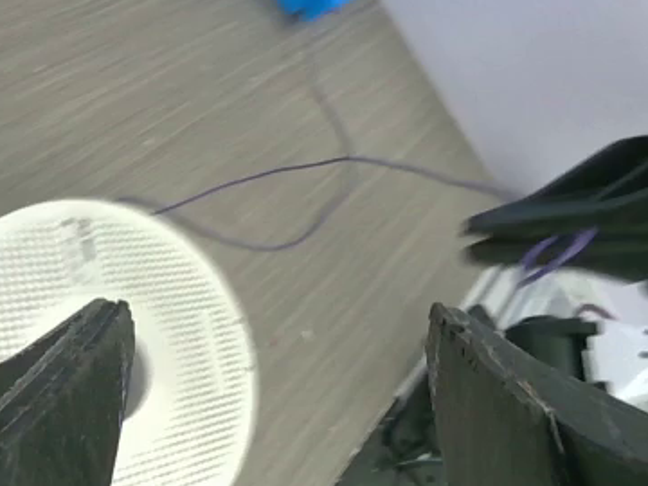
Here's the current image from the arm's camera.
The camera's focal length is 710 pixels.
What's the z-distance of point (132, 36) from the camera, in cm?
Around 53 cm.
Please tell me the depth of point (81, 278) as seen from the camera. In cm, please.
That's 38 cm.
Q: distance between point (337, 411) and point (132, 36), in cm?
The distance is about 33 cm.
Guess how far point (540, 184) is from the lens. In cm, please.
Close to 84 cm.
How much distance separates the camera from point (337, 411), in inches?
Looks like 22 in.
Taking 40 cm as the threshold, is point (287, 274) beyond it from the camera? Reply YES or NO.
YES
